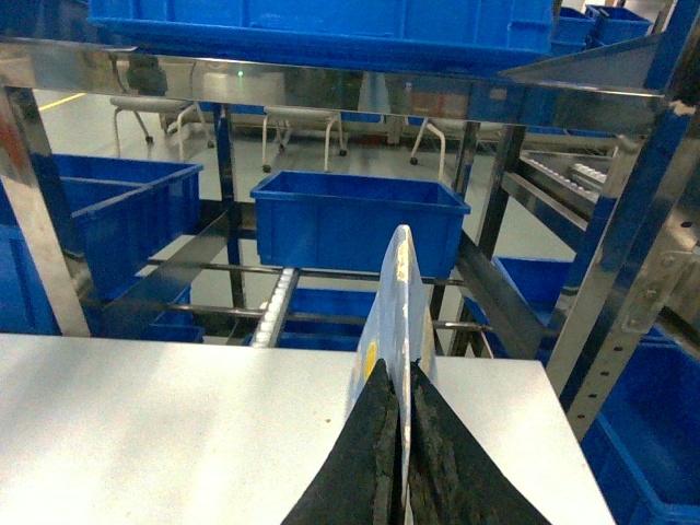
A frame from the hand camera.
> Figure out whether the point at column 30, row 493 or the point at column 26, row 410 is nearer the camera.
The point at column 30, row 493.
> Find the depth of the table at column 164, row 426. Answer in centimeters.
About 46.8cm.
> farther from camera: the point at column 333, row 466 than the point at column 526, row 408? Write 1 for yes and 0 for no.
0
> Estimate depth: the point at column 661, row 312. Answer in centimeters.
About 58.6cm.
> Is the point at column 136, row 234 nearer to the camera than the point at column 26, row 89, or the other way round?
The point at column 26, row 89.
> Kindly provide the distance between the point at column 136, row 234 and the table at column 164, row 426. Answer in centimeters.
About 53.6cm.
